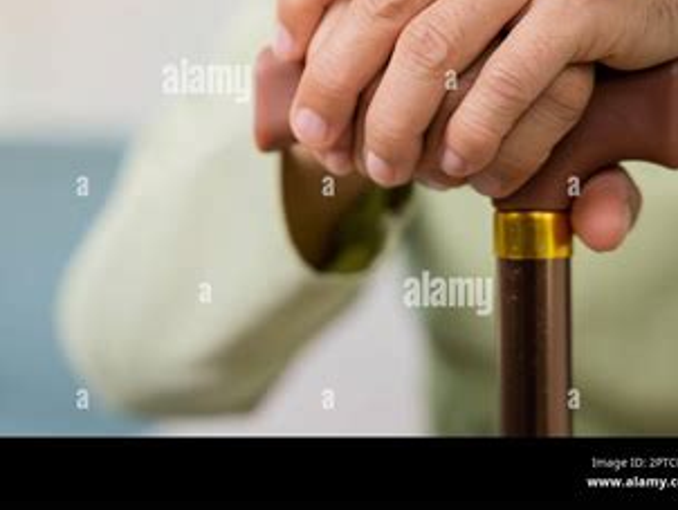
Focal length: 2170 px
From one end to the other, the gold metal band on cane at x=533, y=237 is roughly 22mm.
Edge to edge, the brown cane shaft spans 20mm.
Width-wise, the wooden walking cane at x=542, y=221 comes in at 119mm.
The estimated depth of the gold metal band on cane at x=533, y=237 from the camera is 617mm.
